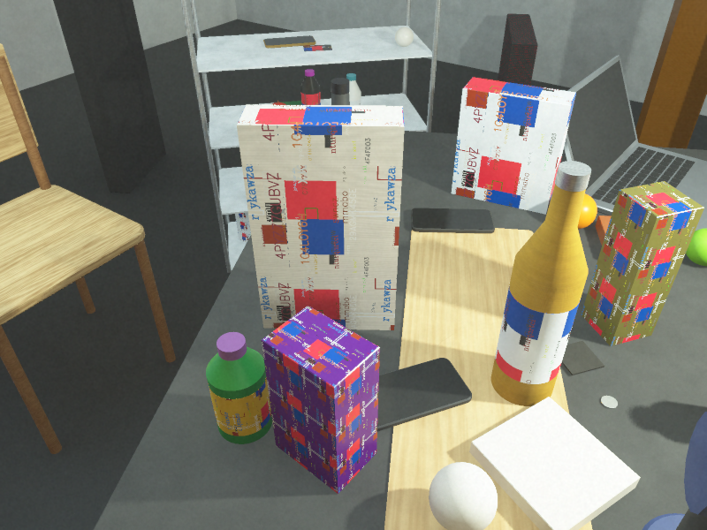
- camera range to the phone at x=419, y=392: 72.0 centimetres
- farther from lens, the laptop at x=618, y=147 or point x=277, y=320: the laptop at x=618, y=147
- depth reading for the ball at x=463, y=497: 55.1 centimetres
